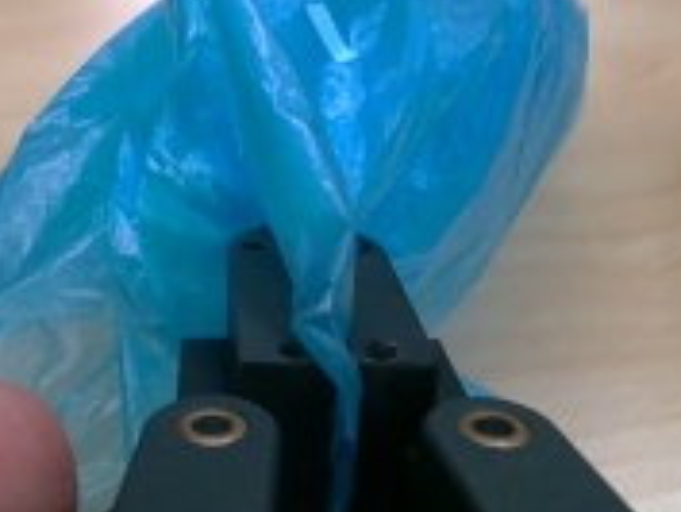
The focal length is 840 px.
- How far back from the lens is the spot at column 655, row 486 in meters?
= 0.228
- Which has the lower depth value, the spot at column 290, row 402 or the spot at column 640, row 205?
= spot at column 290, row 402
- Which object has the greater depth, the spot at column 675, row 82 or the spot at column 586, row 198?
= spot at column 675, row 82
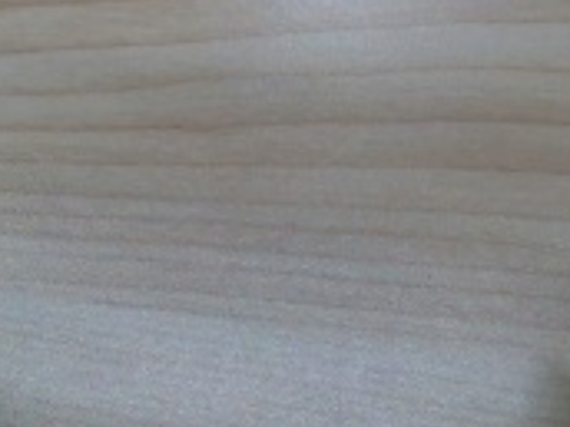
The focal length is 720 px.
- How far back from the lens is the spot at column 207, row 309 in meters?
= 0.104
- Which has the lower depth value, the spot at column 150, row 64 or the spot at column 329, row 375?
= spot at column 329, row 375
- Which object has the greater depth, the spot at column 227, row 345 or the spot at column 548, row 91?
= spot at column 548, row 91
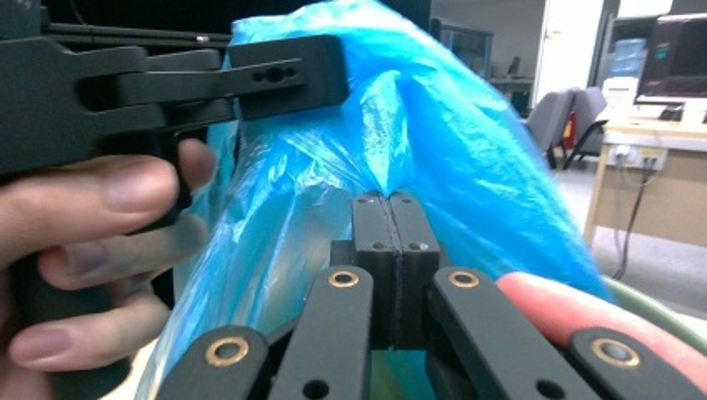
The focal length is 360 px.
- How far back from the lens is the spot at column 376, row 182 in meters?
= 0.137
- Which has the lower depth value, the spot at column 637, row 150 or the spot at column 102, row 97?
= spot at column 102, row 97
